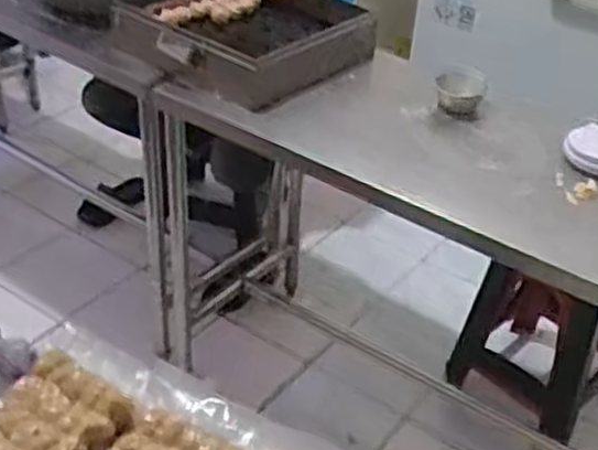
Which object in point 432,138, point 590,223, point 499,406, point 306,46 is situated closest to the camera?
point 590,223

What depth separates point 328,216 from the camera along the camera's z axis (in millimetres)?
2495

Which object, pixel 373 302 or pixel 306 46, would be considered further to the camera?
pixel 373 302

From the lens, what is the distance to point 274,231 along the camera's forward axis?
2348mm

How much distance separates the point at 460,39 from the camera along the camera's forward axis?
2.58 meters

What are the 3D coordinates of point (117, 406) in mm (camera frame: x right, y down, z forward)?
(-195, 196, 903)

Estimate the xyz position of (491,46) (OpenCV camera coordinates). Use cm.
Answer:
(59.3, -54.7, 252.1)

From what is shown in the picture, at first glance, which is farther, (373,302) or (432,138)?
(373,302)

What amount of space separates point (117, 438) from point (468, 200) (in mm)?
759

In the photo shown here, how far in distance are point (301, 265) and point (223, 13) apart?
2.847 feet

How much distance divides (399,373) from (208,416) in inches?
50.60

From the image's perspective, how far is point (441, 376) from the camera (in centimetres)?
209.9

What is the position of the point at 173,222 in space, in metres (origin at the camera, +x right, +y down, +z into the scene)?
(-0.278, -0.005, 1.872)

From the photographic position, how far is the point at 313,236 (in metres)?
2.53

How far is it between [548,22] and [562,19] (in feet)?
0.14

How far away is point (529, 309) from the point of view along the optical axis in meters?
2.31

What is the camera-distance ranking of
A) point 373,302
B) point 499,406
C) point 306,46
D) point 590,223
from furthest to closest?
point 373,302 > point 499,406 > point 306,46 > point 590,223

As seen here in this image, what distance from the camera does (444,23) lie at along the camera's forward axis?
2.60 m

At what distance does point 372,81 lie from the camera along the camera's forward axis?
1734mm

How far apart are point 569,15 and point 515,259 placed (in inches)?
47.89

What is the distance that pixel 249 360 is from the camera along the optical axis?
215.2 cm

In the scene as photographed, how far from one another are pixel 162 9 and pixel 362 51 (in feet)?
1.50

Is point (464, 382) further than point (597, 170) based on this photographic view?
Yes
